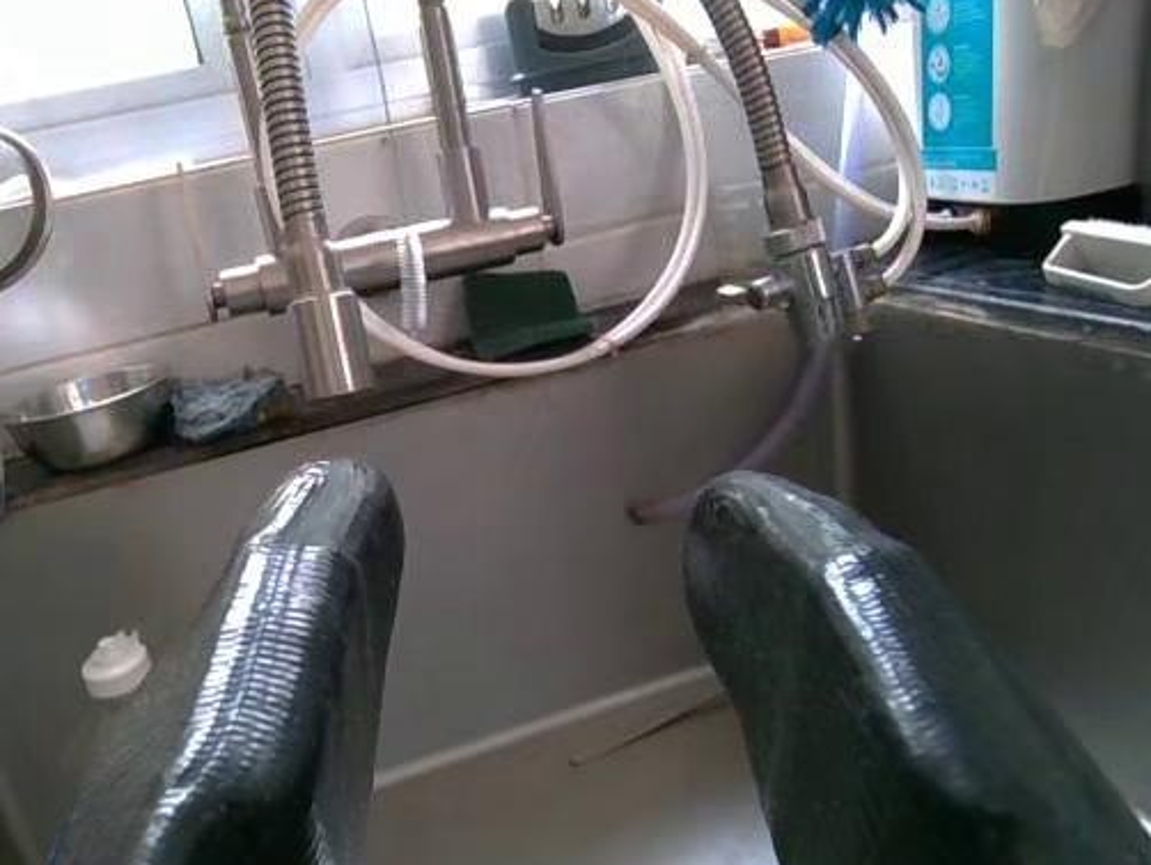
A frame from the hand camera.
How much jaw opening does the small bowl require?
75 mm.
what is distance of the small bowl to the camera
455 mm.
